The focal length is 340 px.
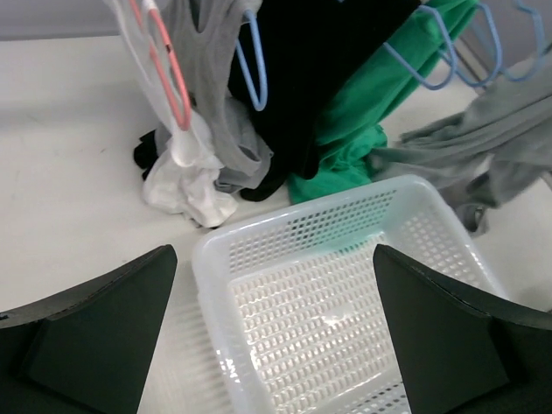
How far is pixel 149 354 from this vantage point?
0.12m

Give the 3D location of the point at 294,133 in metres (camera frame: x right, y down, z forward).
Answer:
(0.024, -0.094, 0.443)

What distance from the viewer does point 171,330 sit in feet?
1.39

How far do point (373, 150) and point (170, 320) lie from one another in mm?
402

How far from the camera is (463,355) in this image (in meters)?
0.08

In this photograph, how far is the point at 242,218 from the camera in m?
0.51

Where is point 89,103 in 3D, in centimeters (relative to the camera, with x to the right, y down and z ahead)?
(-30.2, -16.7, 55.5)

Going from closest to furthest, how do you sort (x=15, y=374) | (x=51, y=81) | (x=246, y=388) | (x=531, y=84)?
(x=15, y=374)
(x=246, y=388)
(x=531, y=84)
(x=51, y=81)

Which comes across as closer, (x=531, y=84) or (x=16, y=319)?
(x=16, y=319)

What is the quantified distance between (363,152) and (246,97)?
202 mm

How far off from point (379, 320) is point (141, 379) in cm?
42.5

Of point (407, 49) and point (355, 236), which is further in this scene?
point (355, 236)

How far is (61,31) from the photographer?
613mm

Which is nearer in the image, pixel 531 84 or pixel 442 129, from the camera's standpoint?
pixel 531 84

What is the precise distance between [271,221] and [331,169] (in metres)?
0.15

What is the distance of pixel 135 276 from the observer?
0.11m

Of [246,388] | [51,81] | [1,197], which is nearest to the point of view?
[246,388]

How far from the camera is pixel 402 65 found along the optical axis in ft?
1.04

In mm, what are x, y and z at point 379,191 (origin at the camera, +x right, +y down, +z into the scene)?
(138, -21, 458)

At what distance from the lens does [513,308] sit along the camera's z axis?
80 millimetres

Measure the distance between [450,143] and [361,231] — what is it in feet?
0.58

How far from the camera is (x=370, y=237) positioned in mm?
538

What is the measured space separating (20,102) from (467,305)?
25.85 inches
